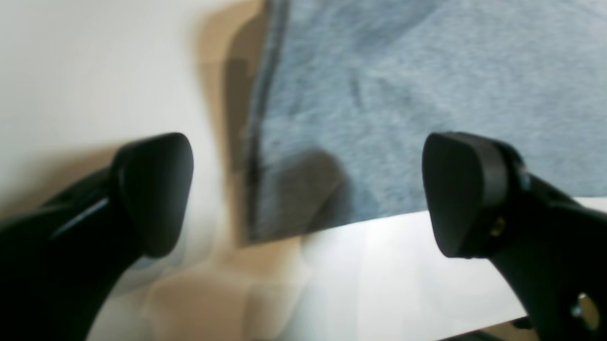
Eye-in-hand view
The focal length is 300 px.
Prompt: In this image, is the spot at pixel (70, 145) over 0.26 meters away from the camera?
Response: No

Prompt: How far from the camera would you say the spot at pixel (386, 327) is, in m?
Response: 0.143 meters

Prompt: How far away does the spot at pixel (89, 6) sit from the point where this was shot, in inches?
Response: 4.3 inches

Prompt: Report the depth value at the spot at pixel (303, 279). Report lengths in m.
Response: 0.131 meters

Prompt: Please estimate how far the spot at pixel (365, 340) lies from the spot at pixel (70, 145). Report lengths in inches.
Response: 5.7 inches

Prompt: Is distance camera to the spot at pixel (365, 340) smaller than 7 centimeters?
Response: No

